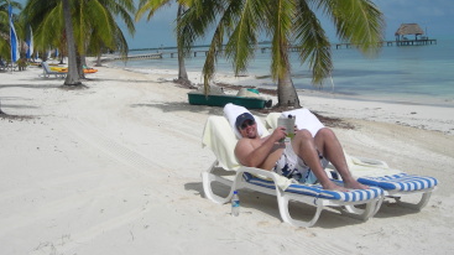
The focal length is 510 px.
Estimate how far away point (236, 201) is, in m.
4.77
